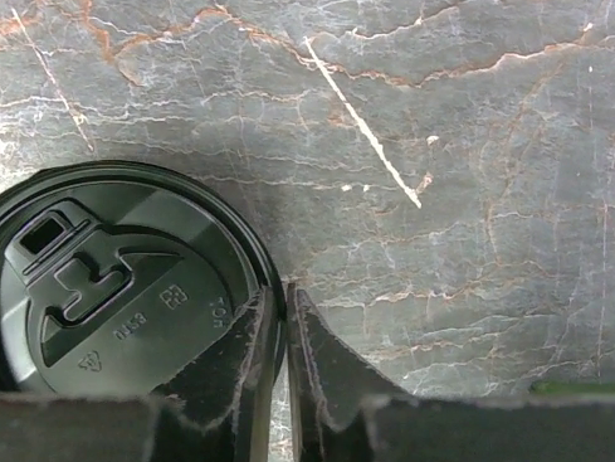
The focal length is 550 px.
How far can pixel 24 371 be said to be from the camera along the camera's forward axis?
14.0 centimetres

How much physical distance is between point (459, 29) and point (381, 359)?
119mm

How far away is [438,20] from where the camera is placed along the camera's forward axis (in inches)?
7.27

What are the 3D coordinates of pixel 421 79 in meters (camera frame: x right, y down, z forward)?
(0.039, -0.051, 0.187)

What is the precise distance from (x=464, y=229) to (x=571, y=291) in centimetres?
5.2

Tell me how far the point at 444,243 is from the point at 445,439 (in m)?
0.171

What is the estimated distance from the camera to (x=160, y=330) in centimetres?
14.8

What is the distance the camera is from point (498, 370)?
211 mm

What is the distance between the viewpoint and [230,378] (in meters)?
0.085

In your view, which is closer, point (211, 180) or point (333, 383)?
point (333, 383)

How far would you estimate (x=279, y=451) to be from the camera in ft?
0.652

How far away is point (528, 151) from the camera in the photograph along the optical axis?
0.653 feet

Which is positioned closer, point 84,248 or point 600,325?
point 84,248

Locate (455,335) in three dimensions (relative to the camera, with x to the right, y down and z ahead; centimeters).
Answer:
(5.5, 3.9, 20.5)

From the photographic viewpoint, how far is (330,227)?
0.189 metres

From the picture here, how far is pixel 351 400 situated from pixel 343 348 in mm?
25

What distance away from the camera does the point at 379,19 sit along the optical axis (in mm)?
181

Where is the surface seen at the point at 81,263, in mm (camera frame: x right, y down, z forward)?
(-60, 9, 140)

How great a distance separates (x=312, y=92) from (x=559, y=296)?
122 mm

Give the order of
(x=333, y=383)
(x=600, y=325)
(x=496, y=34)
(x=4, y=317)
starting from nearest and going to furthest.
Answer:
(x=333, y=383) < (x=4, y=317) < (x=496, y=34) < (x=600, y=325)

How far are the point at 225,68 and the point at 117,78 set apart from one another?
34 millimetres

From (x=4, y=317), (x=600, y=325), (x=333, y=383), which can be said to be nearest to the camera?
(x=333, y=383)

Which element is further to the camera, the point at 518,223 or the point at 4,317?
the point at 518,223
